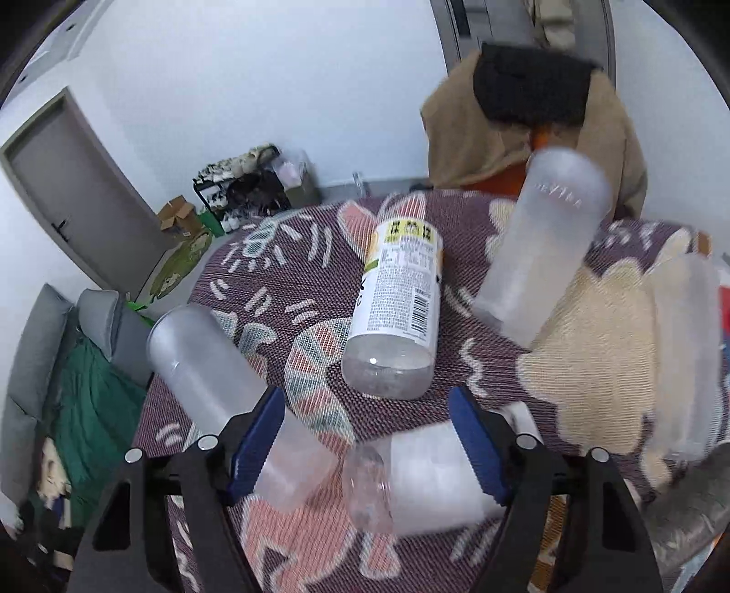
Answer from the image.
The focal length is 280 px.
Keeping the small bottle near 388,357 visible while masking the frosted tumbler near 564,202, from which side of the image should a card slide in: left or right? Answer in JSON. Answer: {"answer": "right"}
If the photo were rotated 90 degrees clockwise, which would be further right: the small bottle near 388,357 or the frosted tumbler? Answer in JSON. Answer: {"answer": "the frosted tumbler"}
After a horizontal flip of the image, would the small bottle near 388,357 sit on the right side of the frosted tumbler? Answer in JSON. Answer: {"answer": "yes"}
